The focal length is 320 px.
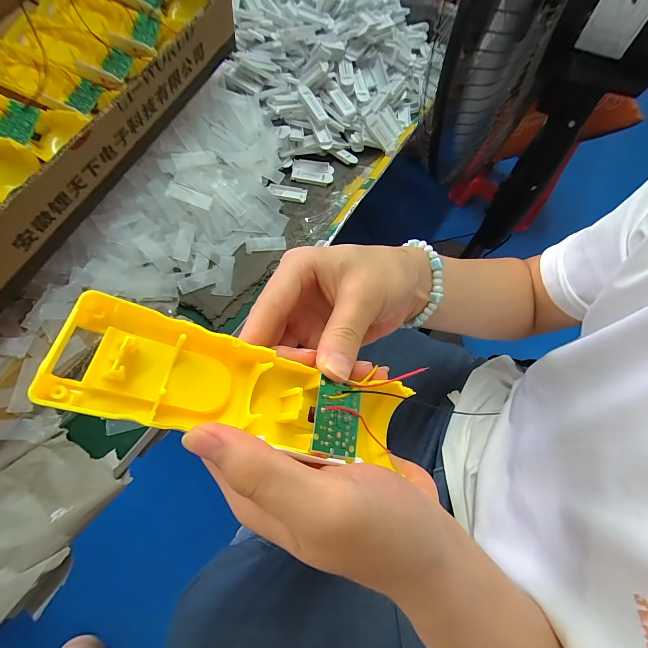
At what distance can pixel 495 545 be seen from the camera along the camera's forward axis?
28.7 cm

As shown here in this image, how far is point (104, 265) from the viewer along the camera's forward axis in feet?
1.10

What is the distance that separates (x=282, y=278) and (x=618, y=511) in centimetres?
26.1

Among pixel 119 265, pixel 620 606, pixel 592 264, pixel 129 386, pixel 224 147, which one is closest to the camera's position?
pixel 129 386

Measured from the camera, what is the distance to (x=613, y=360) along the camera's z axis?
0.755 ft

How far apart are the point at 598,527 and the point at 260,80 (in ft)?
1.88

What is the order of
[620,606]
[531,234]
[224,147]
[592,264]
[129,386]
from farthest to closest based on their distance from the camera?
[531,234]
[224,147]
[592,264]
[620,606]
[129,386]

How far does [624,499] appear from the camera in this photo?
0.21 m

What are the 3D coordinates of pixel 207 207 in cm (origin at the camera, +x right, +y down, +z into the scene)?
(-13.4, -13.5, 37.2)

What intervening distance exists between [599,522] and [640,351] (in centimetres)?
11.8

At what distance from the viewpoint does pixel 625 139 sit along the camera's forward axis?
42.53 inches

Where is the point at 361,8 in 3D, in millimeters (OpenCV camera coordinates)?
(55, -461, 472)

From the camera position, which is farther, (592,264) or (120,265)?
(120,265)

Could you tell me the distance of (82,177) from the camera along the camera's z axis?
0.950ft

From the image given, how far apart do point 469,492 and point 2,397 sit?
0.45 metres

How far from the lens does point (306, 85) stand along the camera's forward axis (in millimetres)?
433

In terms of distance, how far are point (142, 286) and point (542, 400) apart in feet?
1.34

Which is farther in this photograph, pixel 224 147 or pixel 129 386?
pixel 224 147

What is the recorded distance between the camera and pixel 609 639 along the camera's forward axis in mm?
187

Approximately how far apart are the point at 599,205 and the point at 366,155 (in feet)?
4.40

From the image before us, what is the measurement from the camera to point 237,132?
0.42 m

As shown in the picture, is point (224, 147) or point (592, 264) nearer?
point (592, 264)

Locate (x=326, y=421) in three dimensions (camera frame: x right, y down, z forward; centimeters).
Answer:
(0.1, 4.4, 14.5)
